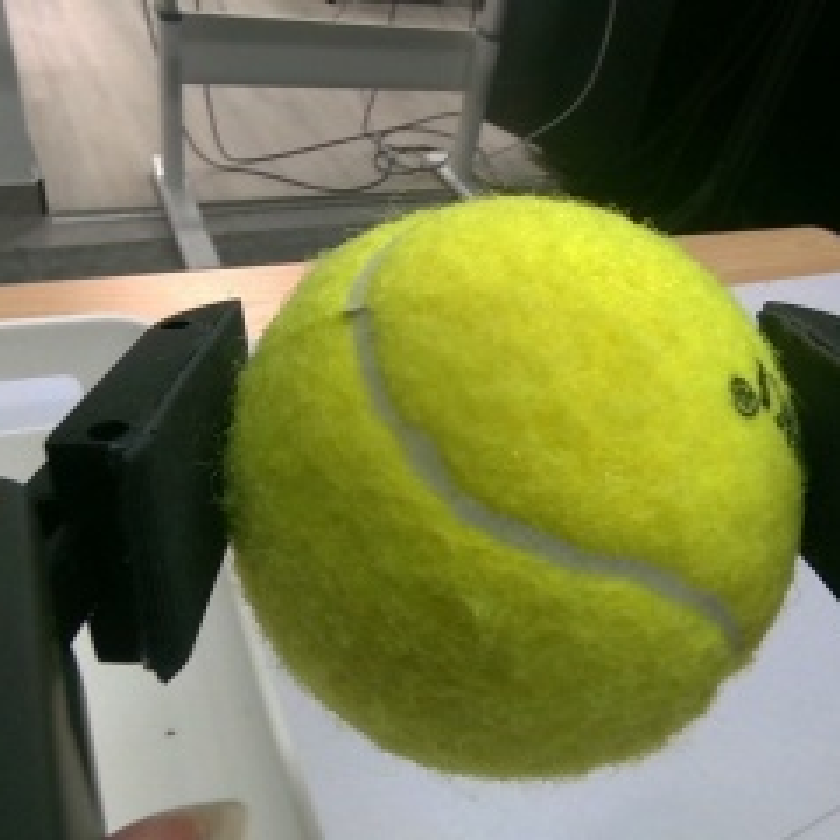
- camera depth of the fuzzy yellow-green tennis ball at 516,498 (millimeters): 59
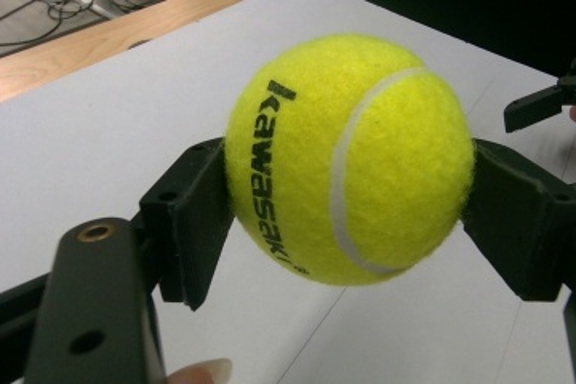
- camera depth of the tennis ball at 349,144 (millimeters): 64
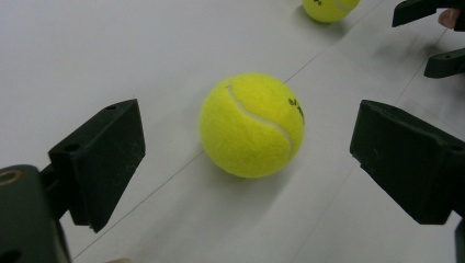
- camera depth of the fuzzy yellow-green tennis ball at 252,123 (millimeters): 123
